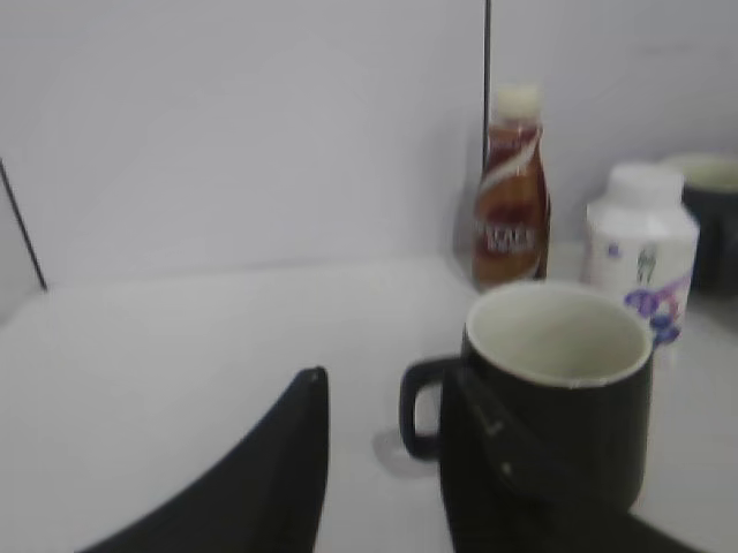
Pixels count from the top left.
Operator: How much is the distance from the surface at x=381, y=242 to the surface at x=510, y=175 in millimeters? A rough figure will do.
Robot: Somewhere around 144 mm.
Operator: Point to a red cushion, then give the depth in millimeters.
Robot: I can't tell, because I don't see any red cushion.
Operator: So how far away from us is the surface at x=406, y=442 in this picture in millimeters? A rough figure will do.
Robot: It's about 274 mm away.
Operator: Locate a black cup and estimate the distance from the camera (millimeters).
Robot: x=552, y=399, 227 mm
